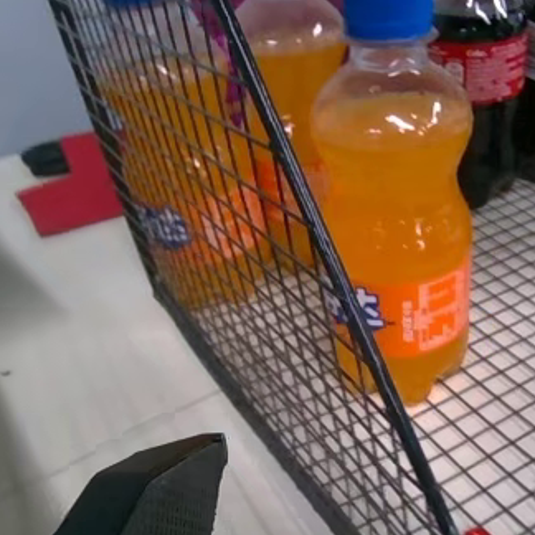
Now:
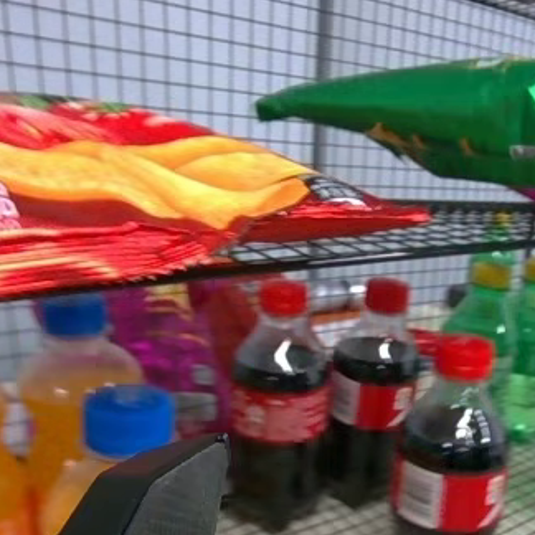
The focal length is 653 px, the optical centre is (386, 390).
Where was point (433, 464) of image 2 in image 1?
out of view
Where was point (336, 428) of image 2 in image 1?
[532, 88]
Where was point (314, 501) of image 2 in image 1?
[511, 175]
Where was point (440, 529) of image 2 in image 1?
out of view
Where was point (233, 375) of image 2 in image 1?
hidden
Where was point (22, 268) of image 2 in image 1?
out of view
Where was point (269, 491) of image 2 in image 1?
[469, 161]
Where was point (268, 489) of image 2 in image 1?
[467, 159]
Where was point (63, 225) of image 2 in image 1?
out of view
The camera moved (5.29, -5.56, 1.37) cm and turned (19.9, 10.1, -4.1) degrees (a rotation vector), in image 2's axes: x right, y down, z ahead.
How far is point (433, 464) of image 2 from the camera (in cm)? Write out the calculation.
Same point in image 1: out of view, so can't triangulate
Depth by eye ≈ 31.4 cm
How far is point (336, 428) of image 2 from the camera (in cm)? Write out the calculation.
Same point in image 1: (532, 88)
Lens distortion: small
Corrected for the turn = (532, 88) rotated by (-19.9, -10.1, 4.1) degrees = (417, 344)
Parallax in y = 344 − 428 = -84 px
Pixels from centre = 344 − 390 = -46 px
Depth = (focal length × move down − pixels from centre × move ahead) ÷ parallax = (653 × (-5.56) − (-46) × 1.37) ÷ (-84) = (-3630.68 − (-63.02)) ÷ (-84) = -3567.66 ÷ (-84) = 42.5 cm
